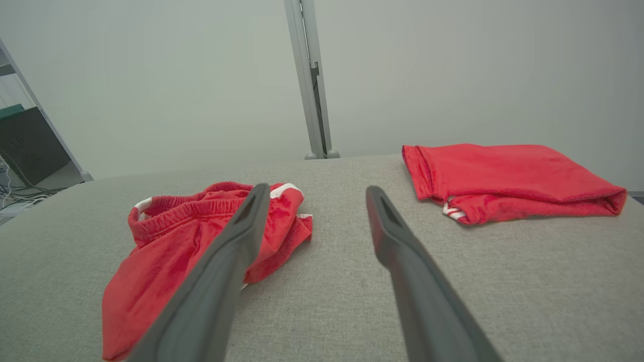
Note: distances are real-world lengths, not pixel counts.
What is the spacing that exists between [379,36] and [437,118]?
0.27 m

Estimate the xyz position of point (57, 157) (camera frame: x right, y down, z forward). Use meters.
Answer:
(-2.053, -0.166, 1.822)

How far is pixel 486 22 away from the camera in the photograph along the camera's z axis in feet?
1.81

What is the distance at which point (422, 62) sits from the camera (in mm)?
614

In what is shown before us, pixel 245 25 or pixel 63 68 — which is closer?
pixel 245 25

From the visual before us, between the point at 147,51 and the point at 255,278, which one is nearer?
the point at 255,278

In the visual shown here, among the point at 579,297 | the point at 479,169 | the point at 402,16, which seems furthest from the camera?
the point at 402,16

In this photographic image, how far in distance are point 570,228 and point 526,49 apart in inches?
21.21

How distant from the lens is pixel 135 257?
0.641 ft

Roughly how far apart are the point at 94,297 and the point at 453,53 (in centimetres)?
79.0

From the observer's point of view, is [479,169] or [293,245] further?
[479,169]

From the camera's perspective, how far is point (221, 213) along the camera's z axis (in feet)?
0.82

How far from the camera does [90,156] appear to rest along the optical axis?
0.93 m

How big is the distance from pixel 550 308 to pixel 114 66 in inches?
41.79

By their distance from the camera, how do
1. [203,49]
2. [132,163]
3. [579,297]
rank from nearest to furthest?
1. [579,297]
2. [203,49]
3. [132,163]

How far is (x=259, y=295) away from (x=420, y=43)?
25.39 inches

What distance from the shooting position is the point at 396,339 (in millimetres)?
180

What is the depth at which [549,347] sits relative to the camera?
160mm

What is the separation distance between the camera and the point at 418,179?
32.2 cm

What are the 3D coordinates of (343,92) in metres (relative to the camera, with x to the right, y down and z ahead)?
(0.063, -0.238, 0.681)

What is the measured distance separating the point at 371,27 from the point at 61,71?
0.98m

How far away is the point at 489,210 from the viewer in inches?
10.10

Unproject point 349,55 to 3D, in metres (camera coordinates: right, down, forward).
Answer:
(0.074, -0.317, 0.631)
